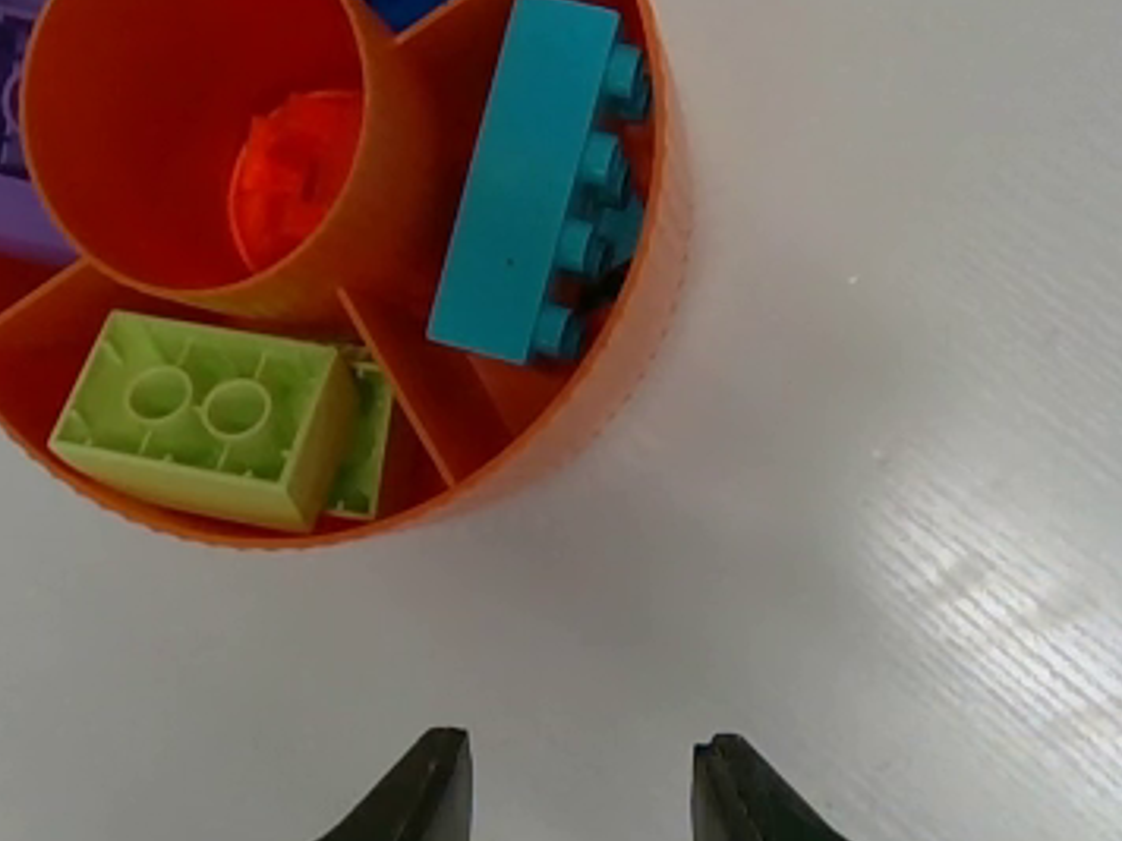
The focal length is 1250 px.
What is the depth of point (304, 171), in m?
0.255
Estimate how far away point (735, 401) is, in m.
0.305
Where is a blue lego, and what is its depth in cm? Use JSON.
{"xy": [549, 206], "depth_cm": 22.0}
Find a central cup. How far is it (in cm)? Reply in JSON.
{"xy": [196, 17], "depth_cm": 22.6}
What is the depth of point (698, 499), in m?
0.309
